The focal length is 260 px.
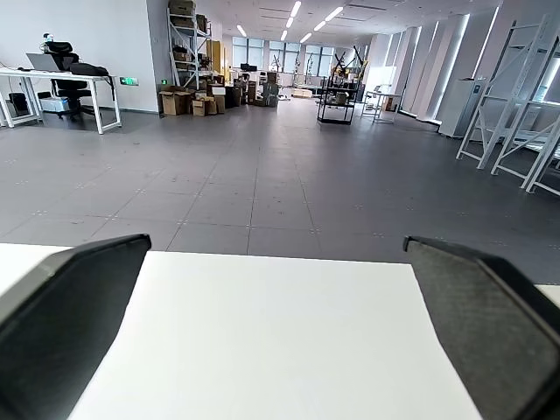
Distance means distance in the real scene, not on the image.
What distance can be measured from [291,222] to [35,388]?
5.768 ft

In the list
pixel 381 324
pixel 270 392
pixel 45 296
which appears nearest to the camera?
pixel 45 296

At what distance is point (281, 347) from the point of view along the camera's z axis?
315mm

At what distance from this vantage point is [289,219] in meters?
1.837

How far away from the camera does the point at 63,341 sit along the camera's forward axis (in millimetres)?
58

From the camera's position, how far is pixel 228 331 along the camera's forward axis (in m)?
0.328

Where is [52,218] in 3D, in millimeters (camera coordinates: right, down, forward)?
(-1376, -41, 1603)

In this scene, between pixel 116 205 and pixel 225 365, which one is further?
pixel 116 205

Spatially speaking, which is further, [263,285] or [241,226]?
[241,226]

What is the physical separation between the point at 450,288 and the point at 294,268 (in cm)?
36.9

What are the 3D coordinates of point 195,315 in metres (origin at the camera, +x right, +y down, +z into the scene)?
(-0.109, 0.117, 0.343)

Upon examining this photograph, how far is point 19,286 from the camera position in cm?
5.4

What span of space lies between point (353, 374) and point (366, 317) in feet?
0.299

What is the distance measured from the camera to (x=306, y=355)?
1.016ft

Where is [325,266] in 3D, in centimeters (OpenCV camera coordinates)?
(7.7, 7.0, 45.2)

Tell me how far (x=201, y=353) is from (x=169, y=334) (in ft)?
0.158

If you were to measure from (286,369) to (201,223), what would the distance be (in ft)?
4.906

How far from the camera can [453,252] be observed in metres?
0.073

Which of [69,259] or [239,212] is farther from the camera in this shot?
[239,212]

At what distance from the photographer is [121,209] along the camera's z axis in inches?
69.43

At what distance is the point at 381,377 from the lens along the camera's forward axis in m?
0.296

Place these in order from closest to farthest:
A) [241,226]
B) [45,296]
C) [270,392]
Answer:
[45,296], [270,392], [241,226]

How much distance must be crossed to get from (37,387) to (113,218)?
1889 mm
